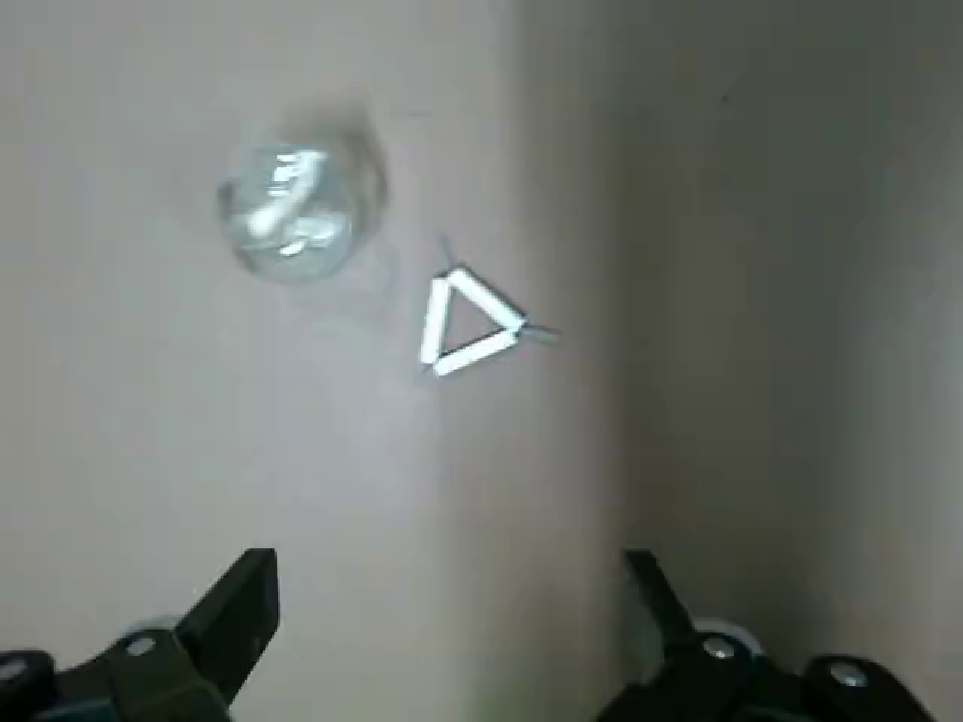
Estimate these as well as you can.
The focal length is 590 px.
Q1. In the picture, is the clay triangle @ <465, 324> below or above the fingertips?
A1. In the picture, the clay triangle @ <465, 324> is above the fingertips.

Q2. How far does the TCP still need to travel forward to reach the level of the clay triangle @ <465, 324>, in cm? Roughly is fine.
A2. Moving straight along its axis, the tool tip reaches the level of the clay triangle @ <465, 324> after 23 cm.

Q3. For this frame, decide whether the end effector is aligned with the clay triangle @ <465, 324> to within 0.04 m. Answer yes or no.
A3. no

